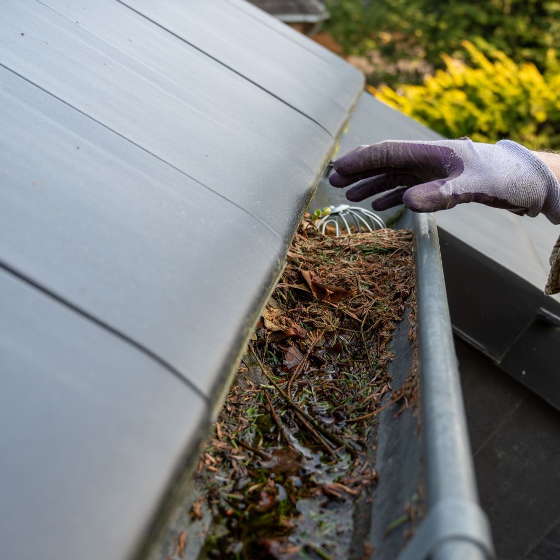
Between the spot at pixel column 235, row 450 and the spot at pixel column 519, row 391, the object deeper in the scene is the spot at pixel column 519, row 391.
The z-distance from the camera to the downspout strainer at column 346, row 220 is 99.1 centimeters.
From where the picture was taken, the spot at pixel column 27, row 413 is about 51.1 centimeters away.
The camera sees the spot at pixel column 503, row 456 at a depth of 107.2 centimeters.
